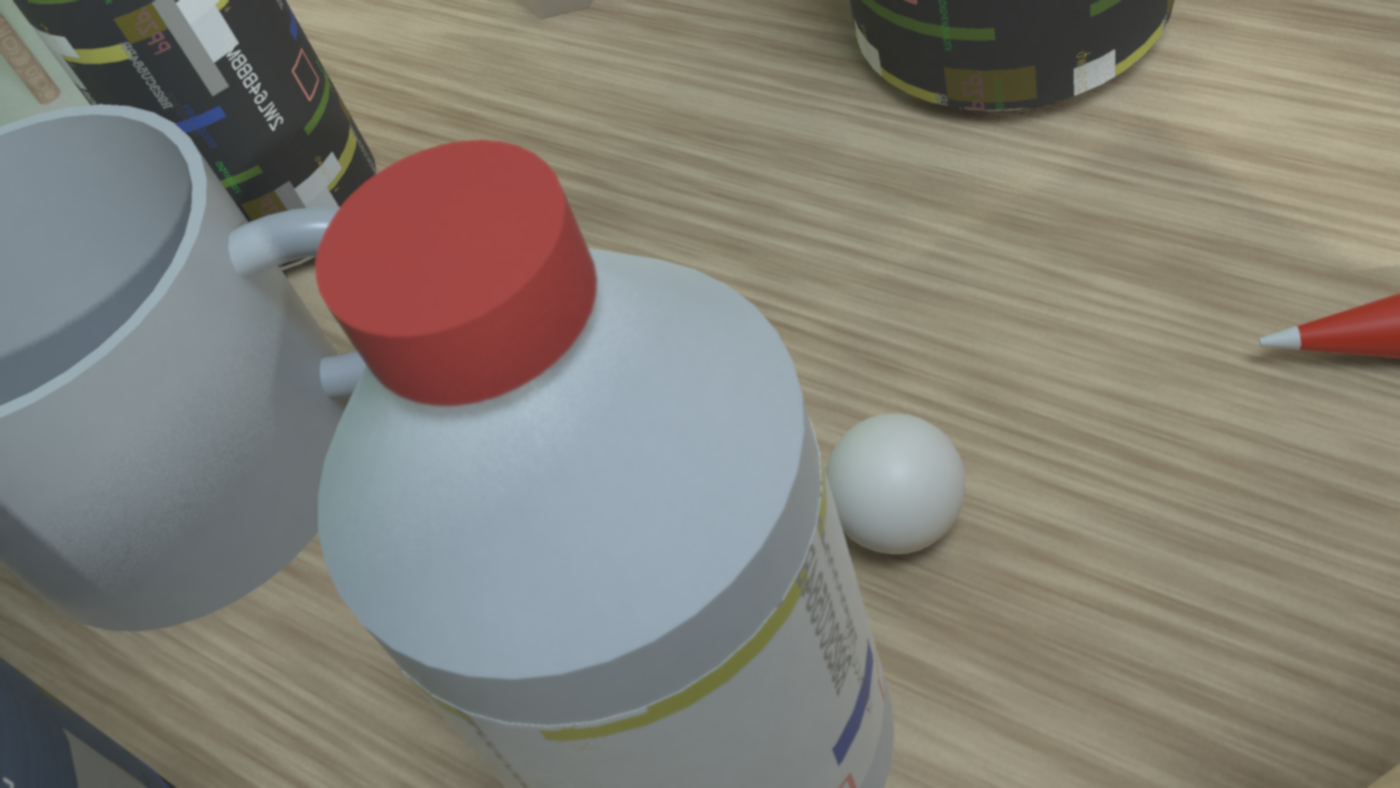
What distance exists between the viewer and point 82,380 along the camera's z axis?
262 millimetres

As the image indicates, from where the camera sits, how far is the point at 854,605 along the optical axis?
0.225 metres

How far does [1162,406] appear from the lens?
11.59 inches

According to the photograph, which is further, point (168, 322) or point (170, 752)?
point (170, 752)

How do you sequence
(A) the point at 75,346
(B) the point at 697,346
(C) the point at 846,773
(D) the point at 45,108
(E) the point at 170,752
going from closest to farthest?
(B) the point at 697,346 → (C) the point at 846,773 → (E) the point at 170,752 → (A) the point at 75,346 → (D) the point at 45,108

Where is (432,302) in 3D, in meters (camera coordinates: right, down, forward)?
(-0.029, -0.010, 0.157)

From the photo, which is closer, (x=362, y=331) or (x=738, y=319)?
(x=362, y=331)

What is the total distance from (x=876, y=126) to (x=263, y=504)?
17.4cm

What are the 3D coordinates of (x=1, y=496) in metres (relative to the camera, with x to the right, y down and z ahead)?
(-0.134, 0.020, 0.276)

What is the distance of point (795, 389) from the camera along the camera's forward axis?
0.192 metres

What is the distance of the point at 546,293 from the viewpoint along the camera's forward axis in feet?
0.521

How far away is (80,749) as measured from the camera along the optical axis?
215 mm

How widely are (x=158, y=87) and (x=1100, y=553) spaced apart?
229 mm

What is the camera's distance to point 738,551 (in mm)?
178

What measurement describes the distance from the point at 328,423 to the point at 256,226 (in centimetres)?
5.4

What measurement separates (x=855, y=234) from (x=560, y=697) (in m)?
0.186

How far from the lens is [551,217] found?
0.527 feet
